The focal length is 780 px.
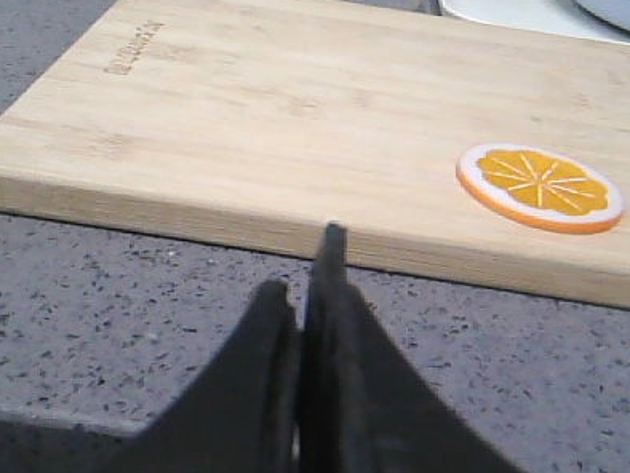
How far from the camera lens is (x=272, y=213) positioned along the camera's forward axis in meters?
0.25

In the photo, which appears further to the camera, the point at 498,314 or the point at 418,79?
the point at 418,79

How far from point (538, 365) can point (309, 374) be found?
0.13 metres

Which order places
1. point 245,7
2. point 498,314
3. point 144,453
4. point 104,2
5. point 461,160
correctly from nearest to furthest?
point 144,453 < point 498,314 < point 461,160 < point 245,7 < point 104,2

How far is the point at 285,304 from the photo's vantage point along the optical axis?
0.12m

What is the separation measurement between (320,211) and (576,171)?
10.5 centimetres

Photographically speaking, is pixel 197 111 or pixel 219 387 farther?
pixel 197 111

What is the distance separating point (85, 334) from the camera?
21.4 cm

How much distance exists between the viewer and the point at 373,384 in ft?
0.29

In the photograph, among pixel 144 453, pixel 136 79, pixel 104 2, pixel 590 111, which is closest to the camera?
pixel 144 453

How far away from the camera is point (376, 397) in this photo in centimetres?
8.7

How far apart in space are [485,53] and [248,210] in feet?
0.69

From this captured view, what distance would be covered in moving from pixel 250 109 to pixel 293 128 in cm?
2.2

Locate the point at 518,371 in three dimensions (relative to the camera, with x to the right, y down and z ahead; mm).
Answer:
(57, 38, 226)

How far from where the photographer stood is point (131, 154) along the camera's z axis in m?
0.27

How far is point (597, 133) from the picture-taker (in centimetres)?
33.6

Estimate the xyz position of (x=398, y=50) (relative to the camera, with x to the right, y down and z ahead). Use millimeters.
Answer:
(43, -94, 391)

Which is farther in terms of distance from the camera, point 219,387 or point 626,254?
point 626,254

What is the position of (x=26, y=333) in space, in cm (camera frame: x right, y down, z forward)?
(-7.6, 2.5, 21.2)

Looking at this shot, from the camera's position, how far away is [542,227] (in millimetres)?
260

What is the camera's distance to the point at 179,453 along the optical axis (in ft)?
0.24

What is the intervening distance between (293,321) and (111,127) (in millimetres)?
178

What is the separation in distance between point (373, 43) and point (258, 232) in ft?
0.58
